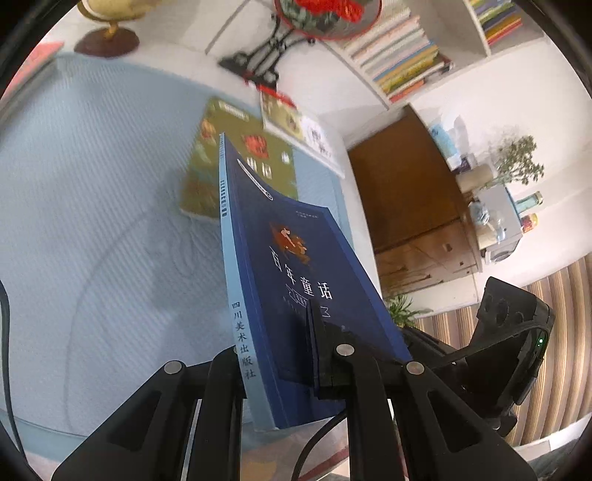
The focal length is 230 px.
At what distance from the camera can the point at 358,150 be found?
653mm

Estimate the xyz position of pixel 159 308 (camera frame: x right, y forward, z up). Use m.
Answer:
(-0.115, 0.167, -0.053)

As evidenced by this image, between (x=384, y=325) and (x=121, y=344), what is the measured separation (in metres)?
0.208

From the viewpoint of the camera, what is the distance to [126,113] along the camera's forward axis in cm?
18.7

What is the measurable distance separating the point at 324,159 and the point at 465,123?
0.580m

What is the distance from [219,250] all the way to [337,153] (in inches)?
16.65

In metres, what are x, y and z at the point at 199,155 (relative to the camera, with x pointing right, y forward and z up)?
(-0.113, 0.244, 0.110)

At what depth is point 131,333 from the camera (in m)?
0.142

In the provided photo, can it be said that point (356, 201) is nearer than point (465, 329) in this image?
Yes

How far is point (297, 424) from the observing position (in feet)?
0.220

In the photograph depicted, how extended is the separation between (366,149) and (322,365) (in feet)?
2.237

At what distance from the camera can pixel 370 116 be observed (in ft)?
1.817

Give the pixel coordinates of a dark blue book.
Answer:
(296,266)

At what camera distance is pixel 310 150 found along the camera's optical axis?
41.9 cm

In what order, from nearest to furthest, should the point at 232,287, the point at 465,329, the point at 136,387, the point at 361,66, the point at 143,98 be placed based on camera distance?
the point at 232,287
the point at 136,387
the point at 143,98
the point at 361,66
the point at 465,329

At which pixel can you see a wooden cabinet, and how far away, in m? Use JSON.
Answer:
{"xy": [407, 192], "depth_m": 0.503}

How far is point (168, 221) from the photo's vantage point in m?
0.197

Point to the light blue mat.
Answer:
(92, 204)

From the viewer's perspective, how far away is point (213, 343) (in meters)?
0.188
